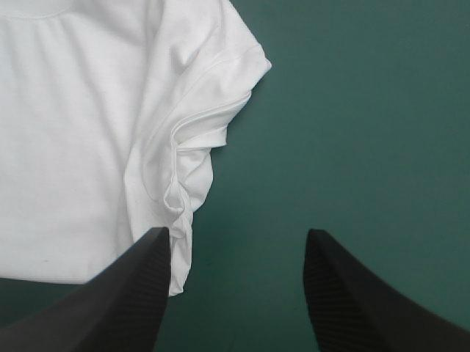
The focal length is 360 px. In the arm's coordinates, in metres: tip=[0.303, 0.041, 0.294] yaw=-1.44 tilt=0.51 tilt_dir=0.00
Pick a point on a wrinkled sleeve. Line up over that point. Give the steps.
Wrinkled sleeve: at (199, 131)
Going straight down, the gripper lands at: (216, 226)
Error right in the image ≈ -0.019 m
Error up in the image ≈ 0.080 m
Image right, in the arm's axes = (cos(yaw), sin(yaw)) = (cos(-1.44), sin(-1.44)) = (0.130, -0.991)
Image up, in the arm's axes = (-sin(yaw), cos(yaw)) = (0.991, 0.130)
Move = error right × image right + error up × image up = -0.019 × (0.130, -0.991) + 0.080 × (0.991, 0.130) = (0.077, 0.029) m
Goal = tip + move = (0.303, 0.041) + (0.077, 0.029) = (0.380, 0.070) m
Length of the move = √(0.077² + 0.029²) = 0.082 m
Lined up before the move (within 0.02 m)? 0.082 ≥ 0.02, so no
